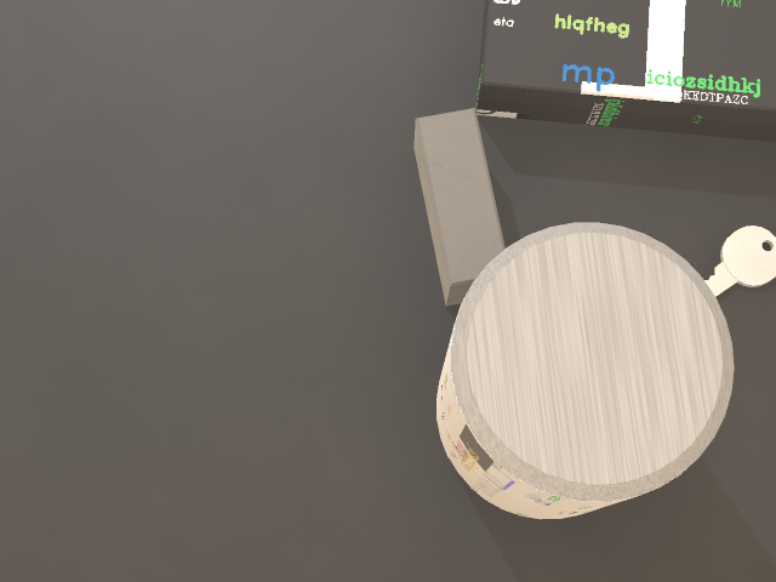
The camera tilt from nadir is 13°.
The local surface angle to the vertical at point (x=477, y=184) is 90°.
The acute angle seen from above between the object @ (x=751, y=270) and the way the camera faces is 47°.
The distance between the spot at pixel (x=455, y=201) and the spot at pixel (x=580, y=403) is 11 cm.
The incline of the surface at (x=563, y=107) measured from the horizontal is 90°.
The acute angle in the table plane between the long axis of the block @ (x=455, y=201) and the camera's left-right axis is 79°.
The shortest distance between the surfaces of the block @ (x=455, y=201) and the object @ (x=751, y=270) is 6 cm.
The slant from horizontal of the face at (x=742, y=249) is 0°.
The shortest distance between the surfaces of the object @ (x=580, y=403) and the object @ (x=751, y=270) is 3 cm.
